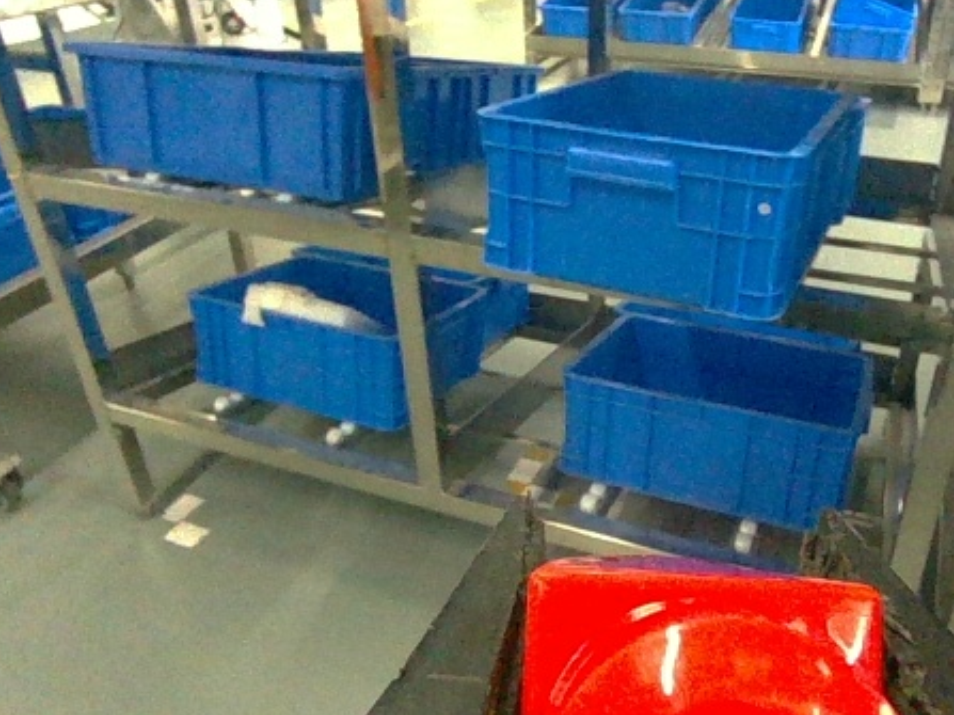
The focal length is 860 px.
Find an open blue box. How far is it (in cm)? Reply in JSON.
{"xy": [720, 412], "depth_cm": 116.2}
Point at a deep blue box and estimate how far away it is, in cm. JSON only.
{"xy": [666, 186], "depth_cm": 77.3}
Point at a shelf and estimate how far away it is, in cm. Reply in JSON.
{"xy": [391, 124], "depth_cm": 96.5}
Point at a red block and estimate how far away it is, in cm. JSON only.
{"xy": [707, 703], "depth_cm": 6.5}
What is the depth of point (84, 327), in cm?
138.4
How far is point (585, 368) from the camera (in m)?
1.31
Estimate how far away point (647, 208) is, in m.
0.80
